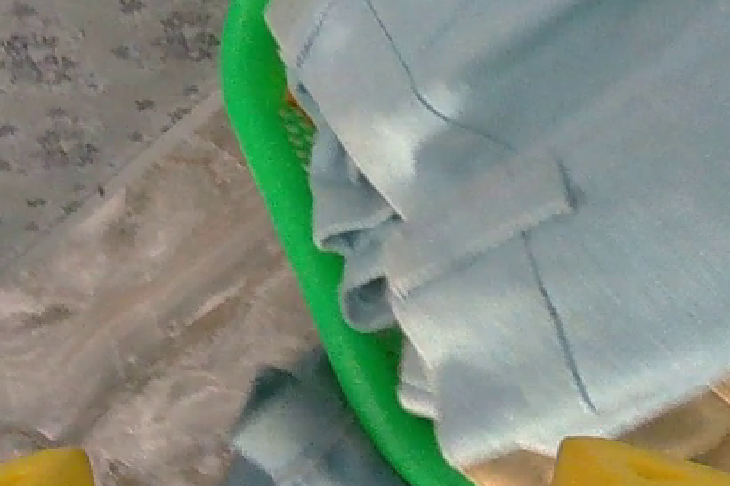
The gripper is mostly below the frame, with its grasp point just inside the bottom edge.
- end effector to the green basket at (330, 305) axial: 0.158m
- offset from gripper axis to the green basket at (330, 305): 0.005m to the right and 0.074m down
